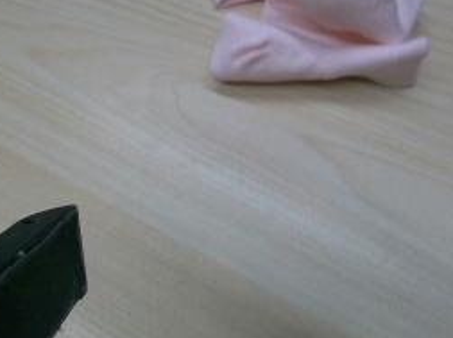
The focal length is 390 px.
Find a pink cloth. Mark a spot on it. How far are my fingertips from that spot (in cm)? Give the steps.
Where the fingertips would meet: pixel (268, 217), depth ≈ 11.2 cm
Pink cloth: pixel (332, 31), depth ≈ 18.6 cm
Forward = object depth − fingertip depth = 18.6 − 11.2 = 7.4 cm
Right of the fingertips ≈ 3.6 cm
Down from the fingertips ≈ -8.5 cm
Distance = √(forward² + right² + down²) = √(7.4² + 3.6² + (-8.5)²) = 11.8 cm
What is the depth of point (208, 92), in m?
0.195
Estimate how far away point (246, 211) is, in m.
0.164
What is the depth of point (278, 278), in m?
0.151
